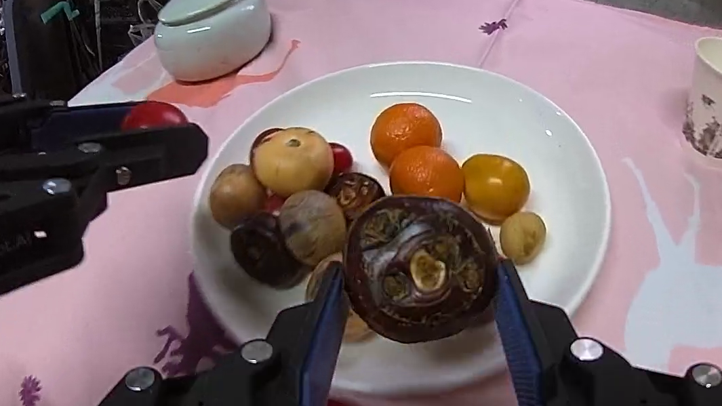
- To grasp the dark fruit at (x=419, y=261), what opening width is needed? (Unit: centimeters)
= 4
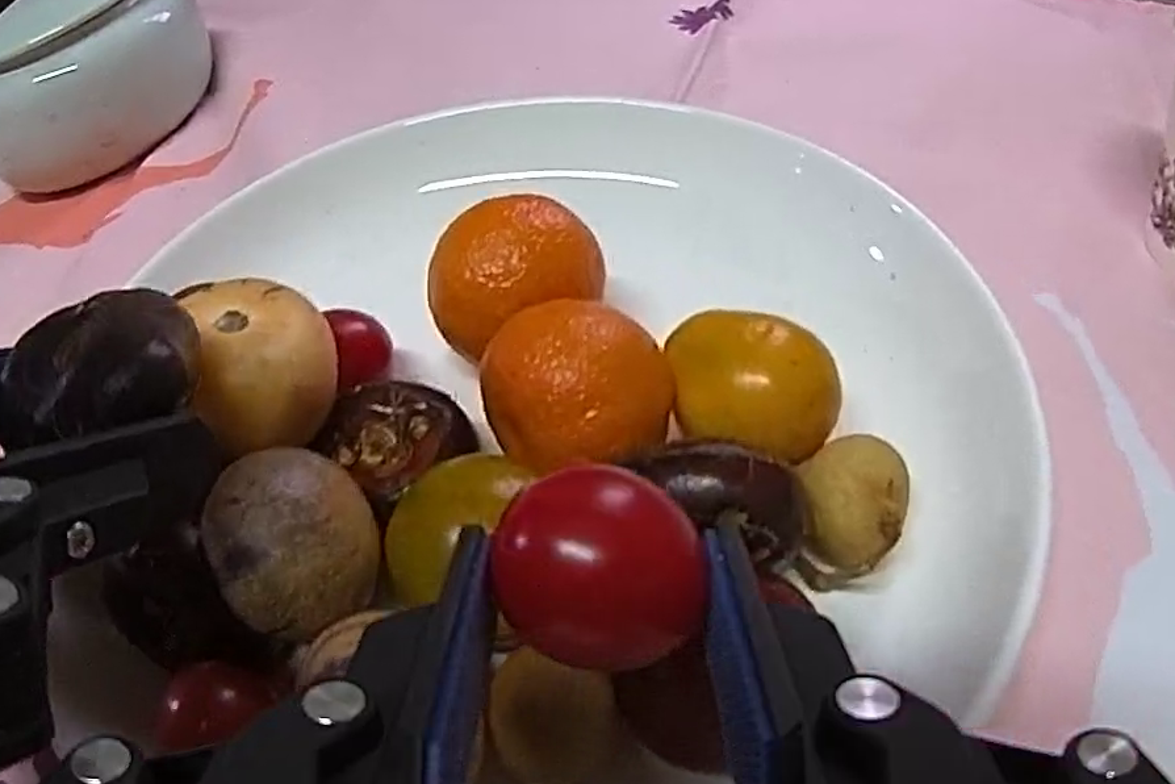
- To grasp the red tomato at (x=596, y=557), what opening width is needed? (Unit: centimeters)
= 3
